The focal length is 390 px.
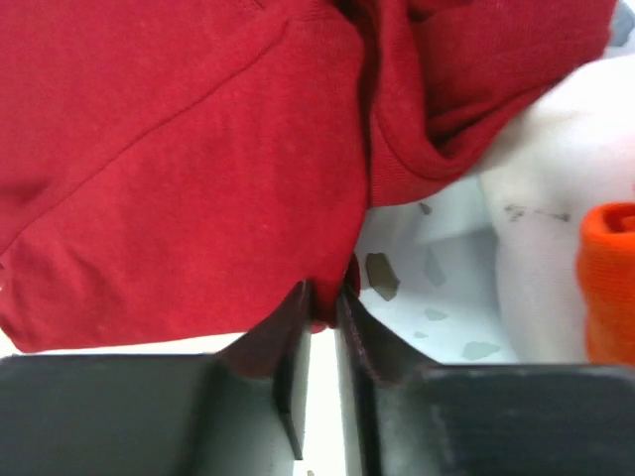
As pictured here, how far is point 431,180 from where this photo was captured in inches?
4.41

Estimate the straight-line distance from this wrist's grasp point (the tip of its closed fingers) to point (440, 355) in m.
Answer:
0.054

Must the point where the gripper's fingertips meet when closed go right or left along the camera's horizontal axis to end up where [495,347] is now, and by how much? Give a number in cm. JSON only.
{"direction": "right", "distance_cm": 6.5}

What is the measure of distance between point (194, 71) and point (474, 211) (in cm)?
11.5

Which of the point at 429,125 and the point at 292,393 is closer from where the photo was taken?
the point at 292,393

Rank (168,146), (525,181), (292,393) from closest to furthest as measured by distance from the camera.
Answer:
(292,393)
(525,181)
(168,146)

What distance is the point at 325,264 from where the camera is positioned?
0.470ft

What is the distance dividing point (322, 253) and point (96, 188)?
0.381 ft

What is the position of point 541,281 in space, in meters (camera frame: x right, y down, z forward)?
(0.056, 0.010, 0.101)

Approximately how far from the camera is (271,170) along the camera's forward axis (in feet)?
0.466

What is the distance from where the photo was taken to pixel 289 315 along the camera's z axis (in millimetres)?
106

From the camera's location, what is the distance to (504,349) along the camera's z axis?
0.143 meters

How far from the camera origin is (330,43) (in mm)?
121

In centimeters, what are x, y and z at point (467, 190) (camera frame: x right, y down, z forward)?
(4.7, -1.8, 13.0)

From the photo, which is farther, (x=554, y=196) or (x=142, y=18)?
(x=142, y=18)

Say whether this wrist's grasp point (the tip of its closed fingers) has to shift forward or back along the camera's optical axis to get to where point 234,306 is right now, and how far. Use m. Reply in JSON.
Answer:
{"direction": "forward", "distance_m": 0.021}

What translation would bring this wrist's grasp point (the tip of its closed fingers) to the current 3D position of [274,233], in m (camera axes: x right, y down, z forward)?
(-0.018, -0.022, 0.001)

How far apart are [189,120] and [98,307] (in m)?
0.114

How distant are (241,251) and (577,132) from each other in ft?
0.392

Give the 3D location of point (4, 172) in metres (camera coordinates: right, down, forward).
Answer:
(-0.178, -0.040, 0.214)

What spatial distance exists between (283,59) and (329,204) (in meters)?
0.051

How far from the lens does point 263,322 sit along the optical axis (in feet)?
0.333

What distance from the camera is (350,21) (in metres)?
0.119

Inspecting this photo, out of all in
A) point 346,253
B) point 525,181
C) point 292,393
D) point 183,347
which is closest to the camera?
point 292,393

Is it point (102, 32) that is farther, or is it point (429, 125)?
point (102, 32)

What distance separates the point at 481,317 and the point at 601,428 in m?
0.119

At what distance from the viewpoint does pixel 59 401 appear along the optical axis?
32 mm
